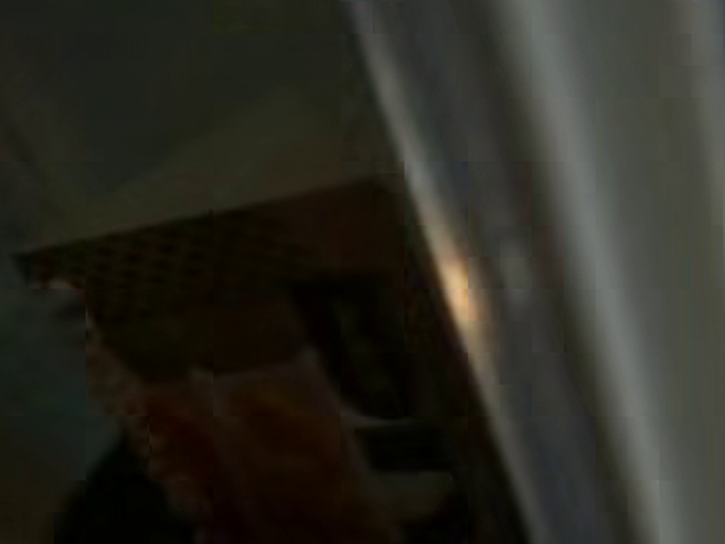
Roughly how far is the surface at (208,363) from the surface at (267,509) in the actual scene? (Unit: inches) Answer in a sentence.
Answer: The estimated distance from the surface at (267,509) to the surface at (208,363) is 0.5 in.
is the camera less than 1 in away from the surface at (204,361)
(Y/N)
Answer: N
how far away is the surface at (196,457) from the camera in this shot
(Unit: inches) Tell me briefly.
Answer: The depth of the surface at (196,457) is 2.6 in.
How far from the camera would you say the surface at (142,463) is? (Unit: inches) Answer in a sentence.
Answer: The distance from the camera to the surface at (142,463) comes out to 2.8 in.
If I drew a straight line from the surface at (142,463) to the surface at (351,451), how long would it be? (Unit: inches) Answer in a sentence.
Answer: The Euclidean distance from the surface at (142,463) to the surface at (351,451) measures 0.7 in.
